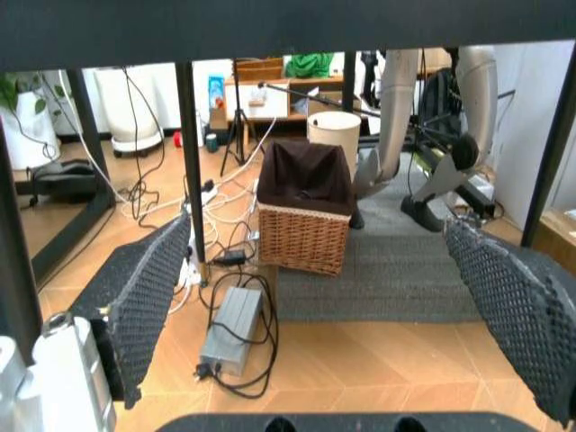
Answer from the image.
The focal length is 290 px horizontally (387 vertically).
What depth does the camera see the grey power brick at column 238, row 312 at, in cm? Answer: The grey power brick at column 238, row 312 sits about 99.8 cm away.
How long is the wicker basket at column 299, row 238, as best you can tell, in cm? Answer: It comes to about 28.5 cm.
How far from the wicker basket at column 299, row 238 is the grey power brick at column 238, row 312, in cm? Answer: The distance is about 28.3 cm.
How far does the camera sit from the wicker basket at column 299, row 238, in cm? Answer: It's roughly 97.3 cm from the lens.
